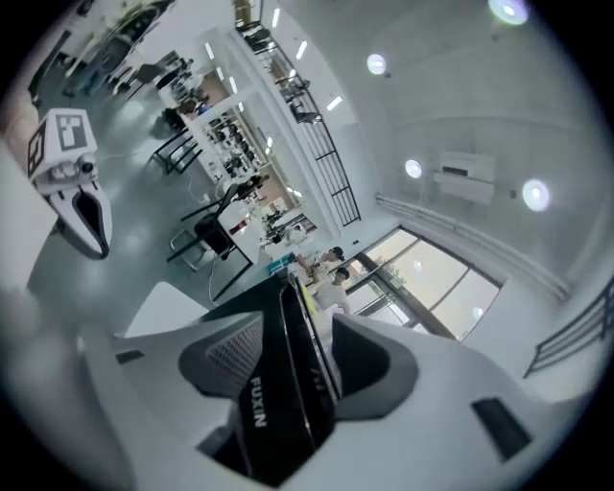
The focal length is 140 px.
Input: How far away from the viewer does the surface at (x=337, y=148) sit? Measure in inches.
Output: Around 155.8 in.
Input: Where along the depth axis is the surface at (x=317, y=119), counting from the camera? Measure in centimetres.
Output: Around 345.2 cm.
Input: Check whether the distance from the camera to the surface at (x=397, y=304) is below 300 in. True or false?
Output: True.
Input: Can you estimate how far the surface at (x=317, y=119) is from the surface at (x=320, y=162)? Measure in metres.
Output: Around 1.308 m.
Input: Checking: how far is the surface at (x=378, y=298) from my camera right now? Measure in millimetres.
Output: Around 3019 mm.
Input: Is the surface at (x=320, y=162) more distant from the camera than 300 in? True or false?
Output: False.
